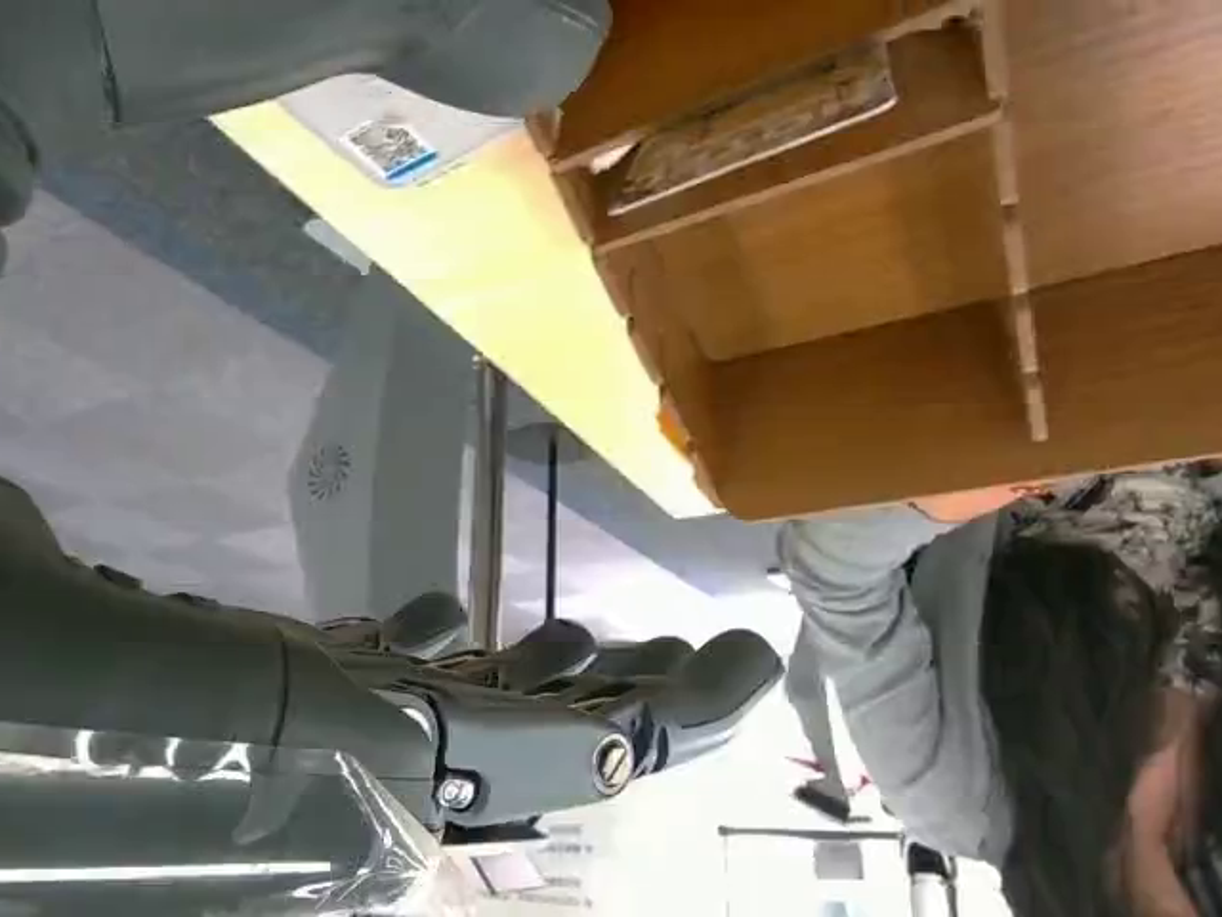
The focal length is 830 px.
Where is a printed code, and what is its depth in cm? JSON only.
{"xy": [384, 142], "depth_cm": 26.6}
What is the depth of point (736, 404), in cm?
28.6
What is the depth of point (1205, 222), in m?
0.226
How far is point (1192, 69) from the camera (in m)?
0.200
